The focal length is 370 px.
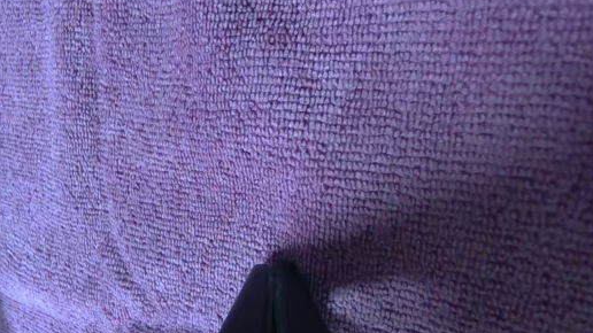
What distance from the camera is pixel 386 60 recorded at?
7.5 cm

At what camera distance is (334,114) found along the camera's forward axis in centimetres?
8.1

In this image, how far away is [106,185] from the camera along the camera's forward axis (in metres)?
0.114

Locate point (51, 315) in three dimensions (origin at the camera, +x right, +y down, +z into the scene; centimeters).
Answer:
(-9.6, 5.8, 13.9)

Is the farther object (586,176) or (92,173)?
(92,173)

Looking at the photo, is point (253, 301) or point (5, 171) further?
point (5, 171)

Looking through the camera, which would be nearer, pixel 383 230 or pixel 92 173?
pixel 383 230

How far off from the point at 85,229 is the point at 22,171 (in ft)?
0.127

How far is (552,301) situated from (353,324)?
39 mm

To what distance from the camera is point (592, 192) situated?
0.067m

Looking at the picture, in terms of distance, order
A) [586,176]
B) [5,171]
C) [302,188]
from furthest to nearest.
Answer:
[5,171]
[302,188]
[586,176]

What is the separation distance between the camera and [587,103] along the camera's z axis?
6.5cm

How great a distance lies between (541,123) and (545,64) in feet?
0.033

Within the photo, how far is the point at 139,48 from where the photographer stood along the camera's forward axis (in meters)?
0.099

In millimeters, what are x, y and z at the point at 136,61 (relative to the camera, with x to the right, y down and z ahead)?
(-45, -29, 100)

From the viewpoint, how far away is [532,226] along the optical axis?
0.233 ft

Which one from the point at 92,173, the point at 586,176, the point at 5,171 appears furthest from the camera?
the point at 5,171

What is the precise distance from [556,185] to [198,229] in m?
0.081

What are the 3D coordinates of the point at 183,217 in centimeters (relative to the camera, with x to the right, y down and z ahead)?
(-3.2, 1.4, 10.3)

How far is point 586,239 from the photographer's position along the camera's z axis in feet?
0.225

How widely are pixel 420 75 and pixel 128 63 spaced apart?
78 mm

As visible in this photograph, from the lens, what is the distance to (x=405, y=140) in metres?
0.077
